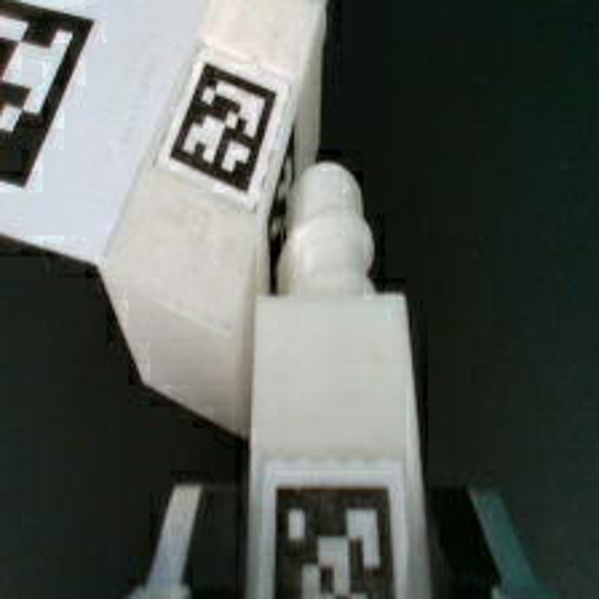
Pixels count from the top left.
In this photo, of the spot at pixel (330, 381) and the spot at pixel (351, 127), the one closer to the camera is the spot at pixel (330, 381).
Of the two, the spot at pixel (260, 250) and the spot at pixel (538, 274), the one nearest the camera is the spot at pixel (260, 250).
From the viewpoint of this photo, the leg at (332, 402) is 0.073 metres away.
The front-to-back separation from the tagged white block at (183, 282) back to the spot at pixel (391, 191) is 0.048 metres.
